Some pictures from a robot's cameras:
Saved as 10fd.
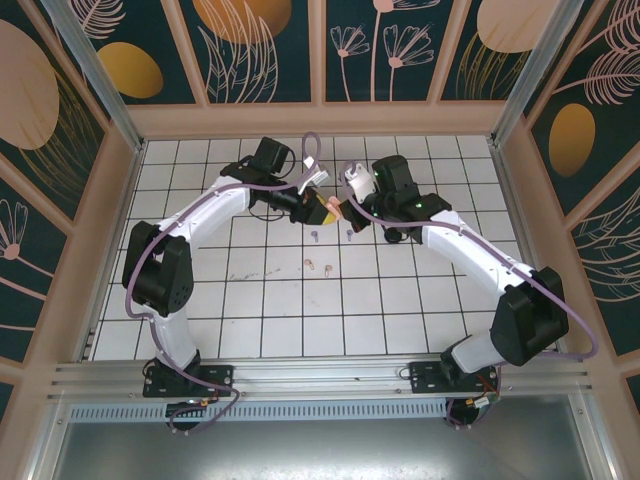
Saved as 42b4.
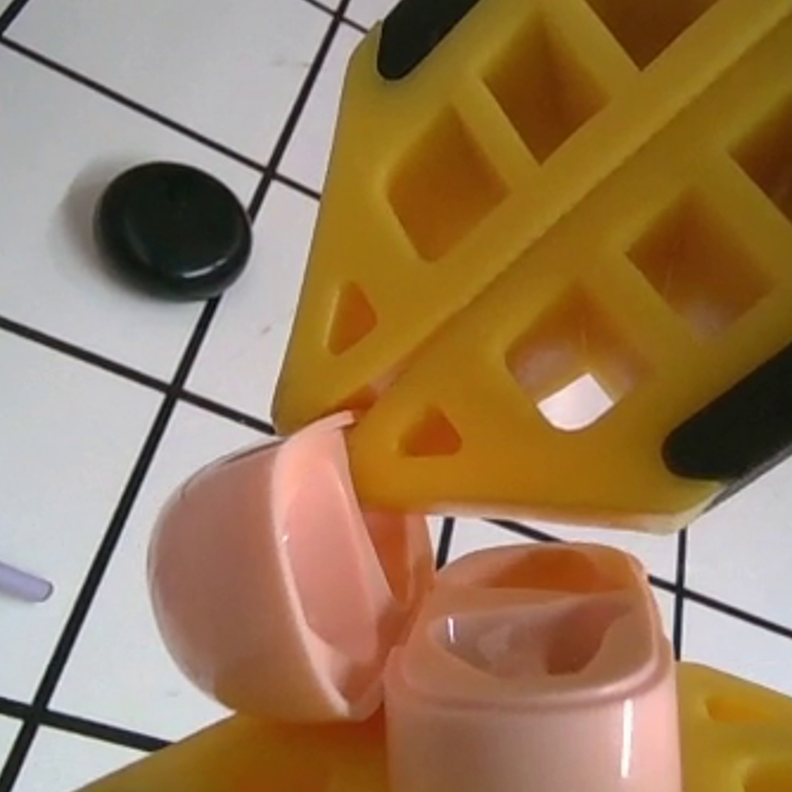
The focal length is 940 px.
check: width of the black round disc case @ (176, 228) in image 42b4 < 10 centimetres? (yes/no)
Yes
